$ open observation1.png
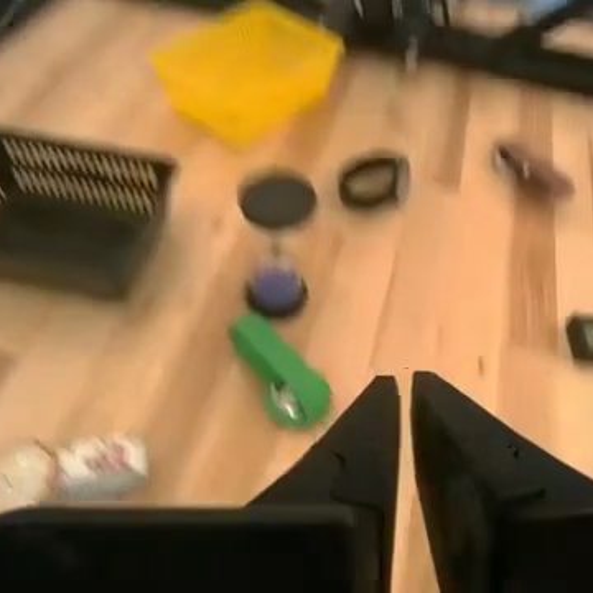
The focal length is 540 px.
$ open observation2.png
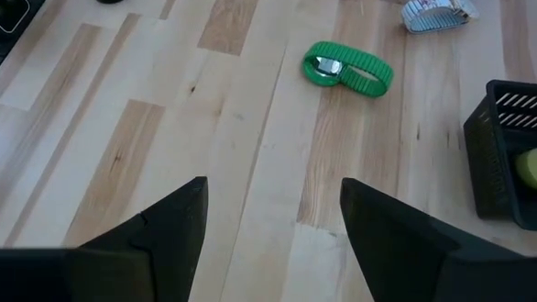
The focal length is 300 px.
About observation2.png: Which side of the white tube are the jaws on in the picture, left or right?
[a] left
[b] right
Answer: a
